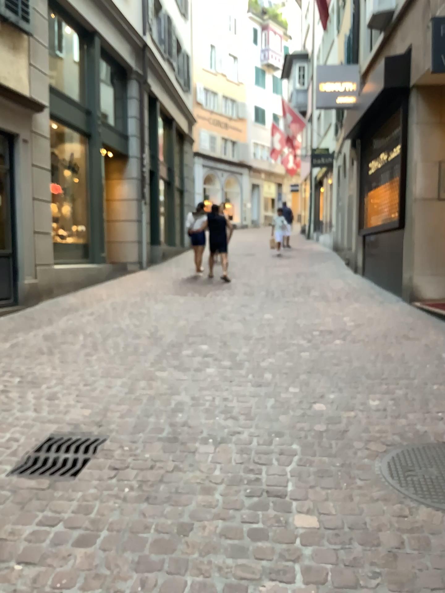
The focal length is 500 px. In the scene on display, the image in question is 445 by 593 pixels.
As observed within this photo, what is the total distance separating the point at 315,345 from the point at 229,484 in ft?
8.47

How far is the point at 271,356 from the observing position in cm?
445

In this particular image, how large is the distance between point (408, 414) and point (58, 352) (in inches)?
120

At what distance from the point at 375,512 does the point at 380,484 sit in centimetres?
24

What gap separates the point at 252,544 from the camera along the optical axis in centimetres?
195

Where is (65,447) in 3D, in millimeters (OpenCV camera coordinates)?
(-881, 884, 2826)

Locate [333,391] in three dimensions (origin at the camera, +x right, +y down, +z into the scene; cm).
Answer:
(79, 72, 356)

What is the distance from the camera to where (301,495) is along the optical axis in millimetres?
2264

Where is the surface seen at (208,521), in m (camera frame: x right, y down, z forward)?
(-0.05, 0.97, 2.10)

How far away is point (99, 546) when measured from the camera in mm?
1956

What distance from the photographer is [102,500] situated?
2.27 m

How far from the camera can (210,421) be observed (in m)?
3.09

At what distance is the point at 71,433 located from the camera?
118 inches

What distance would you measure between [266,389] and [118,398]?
1.06 m

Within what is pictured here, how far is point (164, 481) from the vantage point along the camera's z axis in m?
2.41

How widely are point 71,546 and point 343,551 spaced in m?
1.04

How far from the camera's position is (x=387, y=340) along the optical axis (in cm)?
486
